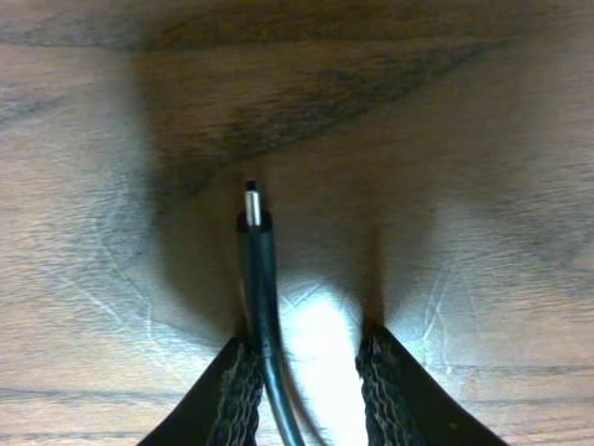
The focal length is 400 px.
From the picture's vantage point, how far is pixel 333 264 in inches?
3.38

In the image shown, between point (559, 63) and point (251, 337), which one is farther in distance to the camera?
point (251, 337)

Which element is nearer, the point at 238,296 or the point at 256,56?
the point at 256,56

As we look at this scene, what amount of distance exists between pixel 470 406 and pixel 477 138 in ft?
0.236

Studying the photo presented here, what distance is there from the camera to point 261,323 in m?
0.090

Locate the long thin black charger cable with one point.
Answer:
[264,291]

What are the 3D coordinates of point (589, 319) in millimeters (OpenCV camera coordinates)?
(68, 22, 92)

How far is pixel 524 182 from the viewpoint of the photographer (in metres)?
0.078

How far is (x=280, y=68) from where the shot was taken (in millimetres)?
69

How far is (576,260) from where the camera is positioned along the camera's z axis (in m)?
0.085

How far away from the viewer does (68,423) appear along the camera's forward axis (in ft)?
0.353

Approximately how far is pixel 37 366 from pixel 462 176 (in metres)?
0.108

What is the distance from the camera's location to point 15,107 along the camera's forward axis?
0.235 feet

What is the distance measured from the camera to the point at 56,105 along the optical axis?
0.235 feet

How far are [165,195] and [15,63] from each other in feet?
0.109

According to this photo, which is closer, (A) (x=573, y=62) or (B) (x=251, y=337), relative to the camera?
(A) (x=573, y=62)

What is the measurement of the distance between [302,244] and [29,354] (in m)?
0.073

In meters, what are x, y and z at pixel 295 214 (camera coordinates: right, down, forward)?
(0.000, -0.002, 0.081)
